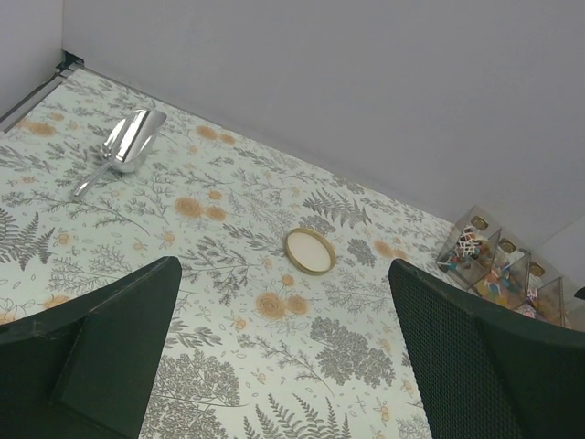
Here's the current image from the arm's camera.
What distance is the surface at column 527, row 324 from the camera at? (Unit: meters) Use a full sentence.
The surface at column 527, row 324 has a depth from the camera of 0.081 m.
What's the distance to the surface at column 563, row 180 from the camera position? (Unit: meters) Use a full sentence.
The estimated depth of the surface at column 563, row 180 from the camera is 0.805 m.
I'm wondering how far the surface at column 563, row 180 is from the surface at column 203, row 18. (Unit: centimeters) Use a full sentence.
The surface at column 563, row 180 lies at a distance from the surface at column 203, row 18 of about 83.3 cm.
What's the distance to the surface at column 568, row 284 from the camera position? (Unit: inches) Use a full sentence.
In this image, the depth of the surface at column 568, row 284 is roughly 34.0 in.
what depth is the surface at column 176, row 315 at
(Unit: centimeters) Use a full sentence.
The estimated depth of the surface at column 176, row 315 from the camera is 39.5 cm.
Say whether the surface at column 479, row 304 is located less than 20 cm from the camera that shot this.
Yes.
